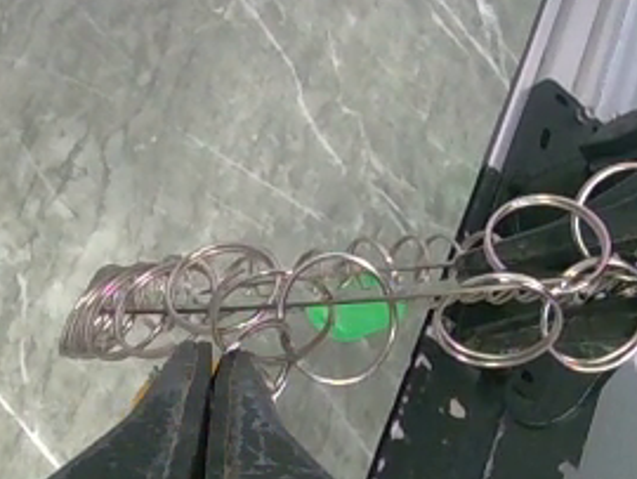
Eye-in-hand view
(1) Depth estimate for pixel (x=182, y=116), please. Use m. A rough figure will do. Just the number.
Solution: 0.45
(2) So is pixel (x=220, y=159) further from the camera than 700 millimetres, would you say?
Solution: no
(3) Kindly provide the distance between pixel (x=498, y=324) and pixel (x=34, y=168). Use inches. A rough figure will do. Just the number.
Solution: 10
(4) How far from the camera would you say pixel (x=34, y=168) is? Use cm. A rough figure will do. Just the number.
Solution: 40
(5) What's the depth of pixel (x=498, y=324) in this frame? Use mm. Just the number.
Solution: 203
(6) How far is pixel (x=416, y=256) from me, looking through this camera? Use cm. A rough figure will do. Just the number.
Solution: 51
